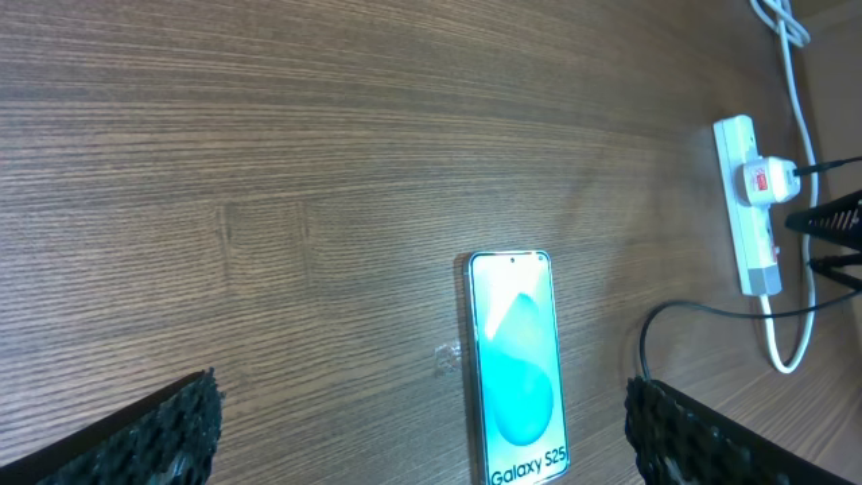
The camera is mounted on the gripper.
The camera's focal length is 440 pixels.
* **L/R of the phone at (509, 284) w.r.t. gripper:** right
* **end effector to the phone axial:** 0.166 m
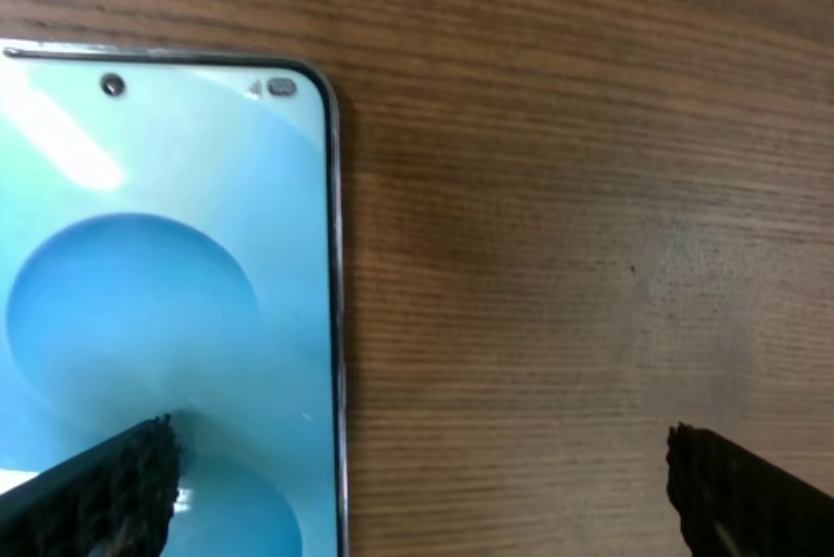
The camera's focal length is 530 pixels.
* **L/R of the phone w.r.t. gripper:** left
* **end effector to the phone axial:** 0.013 m
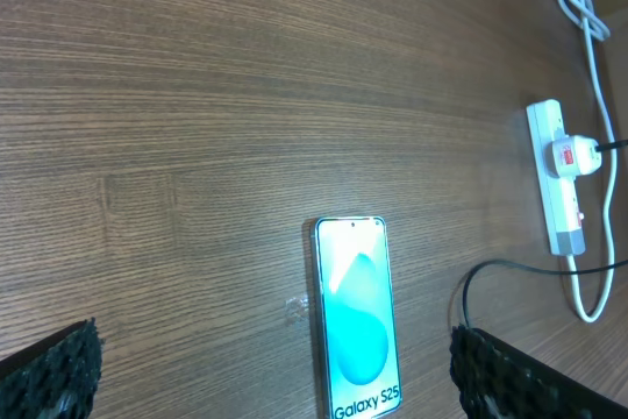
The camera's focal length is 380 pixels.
* **L/R of the phone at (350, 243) w.r.t. gripper:** right
* **end effector to the phone axial:** 0.167 m
